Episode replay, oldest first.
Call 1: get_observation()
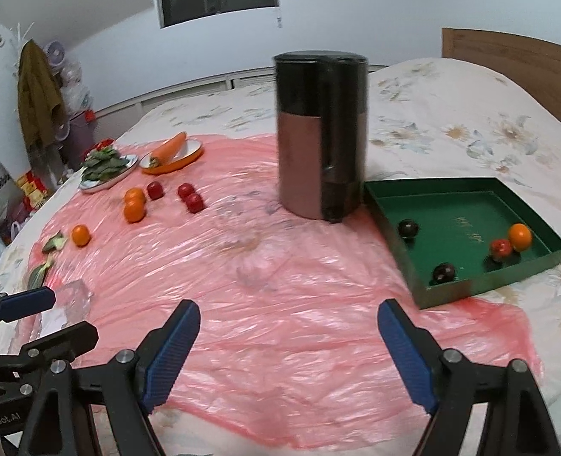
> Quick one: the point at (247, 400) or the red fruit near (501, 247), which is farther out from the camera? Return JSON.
{"result": "red fruit near (501, 247)"}
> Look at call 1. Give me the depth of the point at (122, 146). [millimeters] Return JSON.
{"result_mm": 754}
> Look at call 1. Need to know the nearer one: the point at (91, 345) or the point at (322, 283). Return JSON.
{"result": "point at (91, 345)"}
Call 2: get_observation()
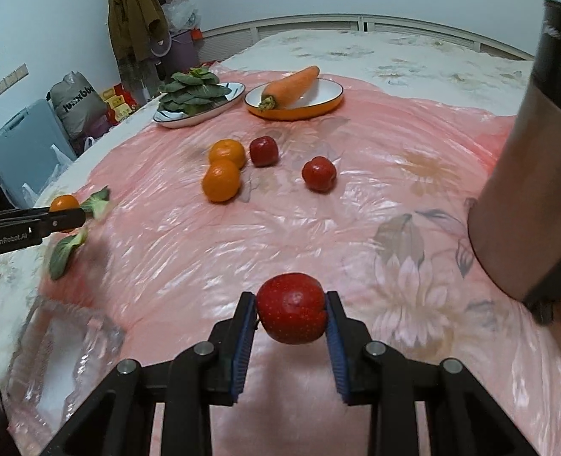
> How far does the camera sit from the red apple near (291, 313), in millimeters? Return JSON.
{"result_mm": 99}
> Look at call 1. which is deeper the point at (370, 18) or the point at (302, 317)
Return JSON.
{"result": "point at (370, 18)"}
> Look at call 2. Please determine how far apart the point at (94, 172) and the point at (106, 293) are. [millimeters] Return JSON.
{"result_mm": 267}
